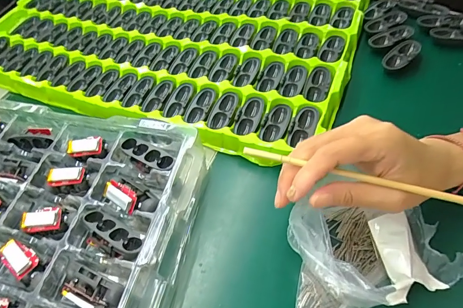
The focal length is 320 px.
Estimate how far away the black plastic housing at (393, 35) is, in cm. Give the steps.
Edge pixels: (369, 45), (414, 28)
Actual size ≈ 6.9 cm
Size in the image = sqrt((414 - 369)^2 + (45 - 28)^2) = 48 px
Depth = focal length * actual size / size in the image = 320 * 6.9 / 48 = 46.0 cm
